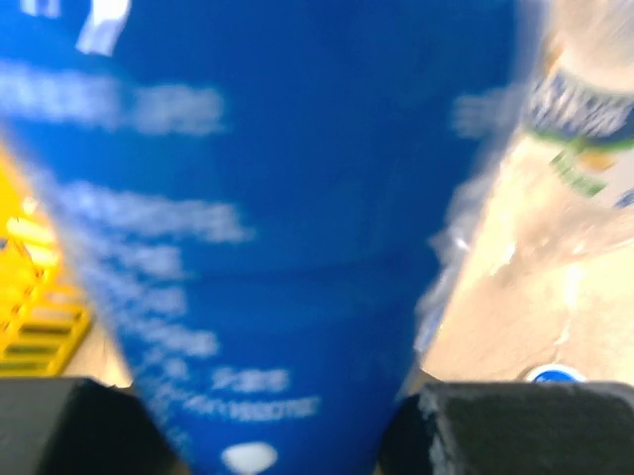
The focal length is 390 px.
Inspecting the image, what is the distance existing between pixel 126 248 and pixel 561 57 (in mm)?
137

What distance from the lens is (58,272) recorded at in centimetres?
29.2

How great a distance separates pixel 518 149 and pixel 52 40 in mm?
263

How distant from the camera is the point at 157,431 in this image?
63mm

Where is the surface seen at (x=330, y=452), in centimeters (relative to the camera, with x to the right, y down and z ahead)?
(0.1, 3.5, 6.3)

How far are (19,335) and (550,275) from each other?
0.368 meters

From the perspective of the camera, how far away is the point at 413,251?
2.15 inches

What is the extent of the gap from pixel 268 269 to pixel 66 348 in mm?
365

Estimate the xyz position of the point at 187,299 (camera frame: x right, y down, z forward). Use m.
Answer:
(-0.017, 0.007, 0.048)

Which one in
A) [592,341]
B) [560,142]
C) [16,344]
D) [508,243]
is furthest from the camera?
[16,344]

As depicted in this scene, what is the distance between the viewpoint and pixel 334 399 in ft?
0.187

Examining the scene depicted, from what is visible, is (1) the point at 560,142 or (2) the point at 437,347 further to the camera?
(2) the point at 437,347

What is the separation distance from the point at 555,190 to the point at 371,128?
9.12 inches

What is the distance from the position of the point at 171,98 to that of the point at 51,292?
1.068 ft

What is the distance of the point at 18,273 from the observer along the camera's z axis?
0.268 meters

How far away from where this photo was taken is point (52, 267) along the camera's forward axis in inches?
11.27

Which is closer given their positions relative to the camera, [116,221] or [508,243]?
[116,221]

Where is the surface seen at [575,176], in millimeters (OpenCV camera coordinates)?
(100, -25, 151)

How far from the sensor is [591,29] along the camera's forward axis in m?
0.108

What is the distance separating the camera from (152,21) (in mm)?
37

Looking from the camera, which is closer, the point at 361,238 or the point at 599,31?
the point at 361,238

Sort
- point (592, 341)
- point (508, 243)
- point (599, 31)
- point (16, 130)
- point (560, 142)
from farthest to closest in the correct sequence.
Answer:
point (508, 243)
point (592, 341)
point (560, 142)
point (599, 31)
point (16, 130)

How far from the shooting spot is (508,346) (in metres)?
0.213
